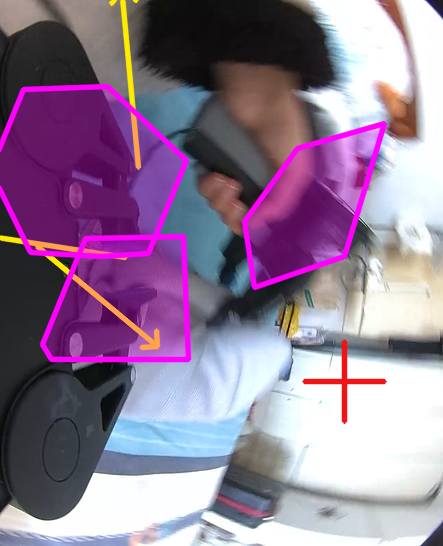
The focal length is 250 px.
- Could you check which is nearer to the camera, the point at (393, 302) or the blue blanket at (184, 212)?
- The blue blanket at (184, 212), by the look of it.
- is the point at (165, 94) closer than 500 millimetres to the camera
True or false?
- True
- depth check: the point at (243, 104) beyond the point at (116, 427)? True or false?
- False
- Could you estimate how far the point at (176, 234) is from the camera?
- 349 millimetres.
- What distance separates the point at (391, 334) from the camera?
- 1509 millimetres, roughly.
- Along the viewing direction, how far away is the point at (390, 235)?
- It's about 1707 millimetres away.
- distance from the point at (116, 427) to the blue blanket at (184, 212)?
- Roughly 311 millimetres.
